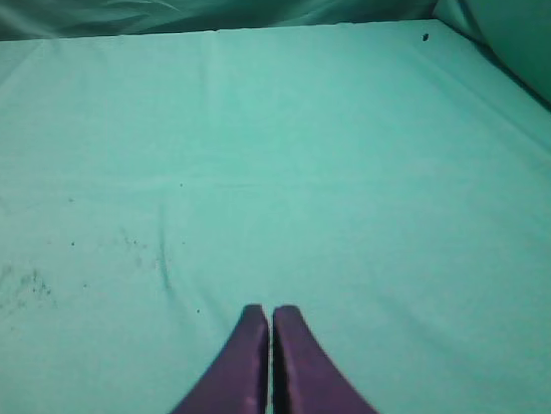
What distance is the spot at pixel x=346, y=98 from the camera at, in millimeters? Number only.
496

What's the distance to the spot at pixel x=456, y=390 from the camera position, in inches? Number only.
9.9

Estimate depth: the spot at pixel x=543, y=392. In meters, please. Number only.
0.250

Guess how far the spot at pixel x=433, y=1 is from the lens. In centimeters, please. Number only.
65.8

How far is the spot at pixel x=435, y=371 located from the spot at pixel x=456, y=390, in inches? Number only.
0.5

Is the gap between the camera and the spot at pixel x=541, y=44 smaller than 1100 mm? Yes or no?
yes

